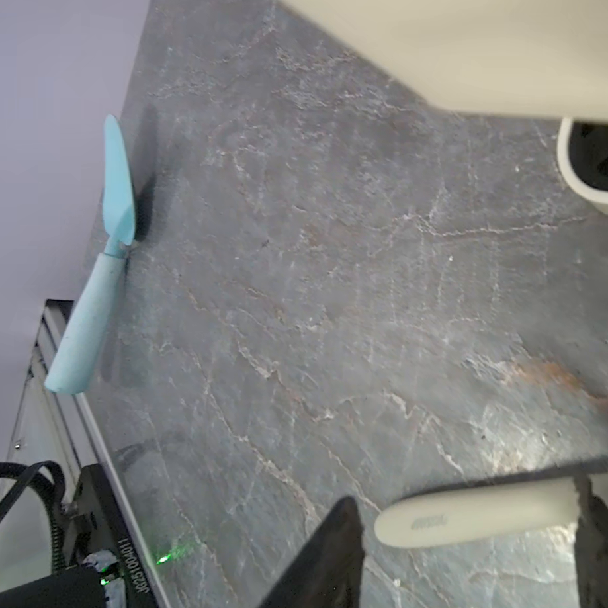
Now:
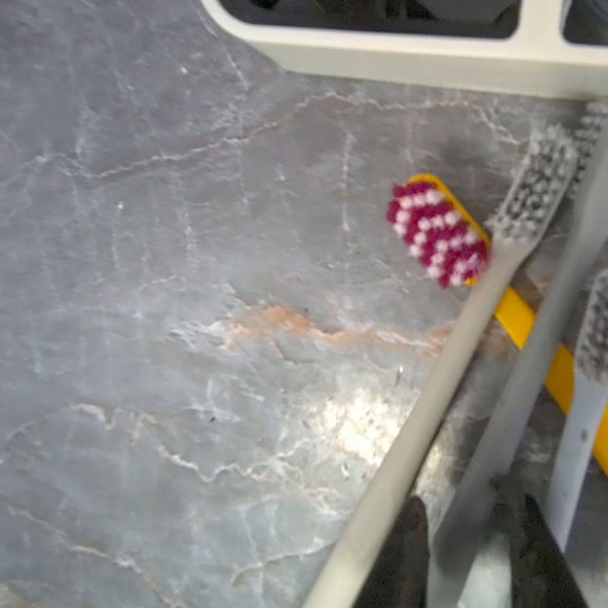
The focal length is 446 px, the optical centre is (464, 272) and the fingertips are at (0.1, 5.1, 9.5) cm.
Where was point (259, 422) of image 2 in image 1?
[519, 452]
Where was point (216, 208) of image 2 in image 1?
[520, 274]
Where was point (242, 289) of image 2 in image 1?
[528, 341]
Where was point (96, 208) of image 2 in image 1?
[434, 257]
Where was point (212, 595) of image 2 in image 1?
[451, 580]
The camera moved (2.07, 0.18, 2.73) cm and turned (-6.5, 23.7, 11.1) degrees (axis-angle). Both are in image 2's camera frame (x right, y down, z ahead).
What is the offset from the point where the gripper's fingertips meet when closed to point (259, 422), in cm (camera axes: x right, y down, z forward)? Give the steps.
Match in image 1: (519, 452)
Lens distortion: small
Without the rotation = (519, 452) rotated by (6.5, -23.7, -11.1) degrees = (362, 403)
Disparity in x = 362 − 259 = 103 px
Pixels from centre = 362 − 464 = -102 px
Depth = (focal length × move right − pixels from centre × move ahead) ÷ disparity = (446 × 2.07 − (-102) × 2.73) ÷ 103 = (923.22 − (-278.46)) ÷ 103 = 1201.68 ÷ 103 = 11.7 cm
Right of the camera ≈ -5.4 cm
Down from the camera ≈ 3.7 cm
Offset = (right, down, depth) − fingertips = (-5.4, 3.7, 11.7) − (0.1, 5.1, 9.5) = (-5.5, -1.4, 2.2) cm
If I closed now, would that point be between the fingertips? no
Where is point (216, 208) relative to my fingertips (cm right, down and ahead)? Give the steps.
Match in image 1: (520, 274)
Lens distortion: small
Without the rotation = (520, 274) rotated by (6.5, -23.7, -11.1) degrees = (326, 229)
Disparity in x = 326 − 216 = 110 px
Pixels from centre = 326 − 464 = -138 px
Depth = (focal length × move right − pixels from centre × move ahead) ÷ disparity = (446 × 2.07 − (-138) × 2.73) ÷ 110 = (923.22 − (-376.74)) ÷ 110 = 1299.96 ÷ 110 = 11.8 cm
Right of the camera = (x − centre x) × depth ÷ focal length = (216 − 464) × 11.8 ÷ 446 = -6.6 cm
Down from the camera = (y − centre y) × depth ÷ focal length = (208 − 272) × 11.8 ÷ 446 = -1.7 cm
Offset = (right, down, depth) − fingertips = (-6.6, -1.7, 11.8) − (0.1, 5.1, 9.5) = (-6.7, -6.8, 2.3) cm
If I closed now, would that point be between the fingertips? no
